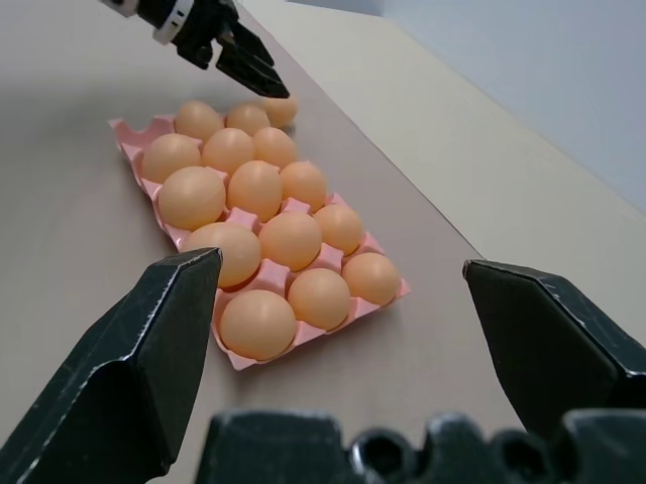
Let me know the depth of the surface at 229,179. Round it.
Roughly 30 cm
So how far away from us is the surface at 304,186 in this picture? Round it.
Roughly 31 cm
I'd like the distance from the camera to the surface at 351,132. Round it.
Roughly 49 cm
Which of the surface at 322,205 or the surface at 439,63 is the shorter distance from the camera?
The surface at 322,205
